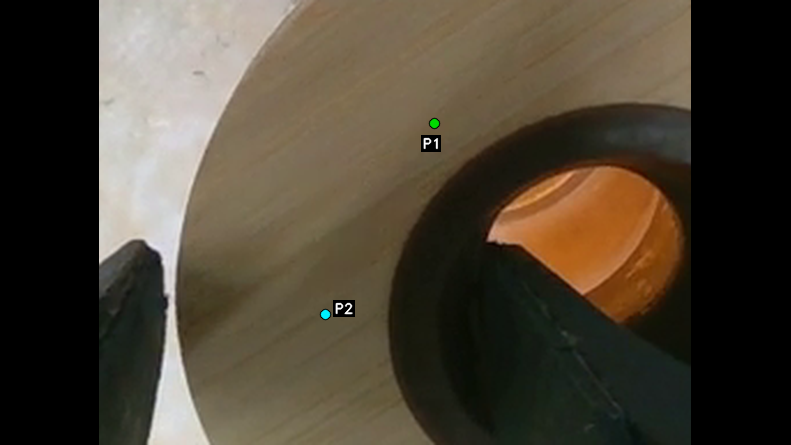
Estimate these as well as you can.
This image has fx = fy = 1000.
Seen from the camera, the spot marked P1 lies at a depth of 12.7 cm.
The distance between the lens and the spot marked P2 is 13.7 cm.
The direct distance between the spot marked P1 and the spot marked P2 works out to 3.0 cm.
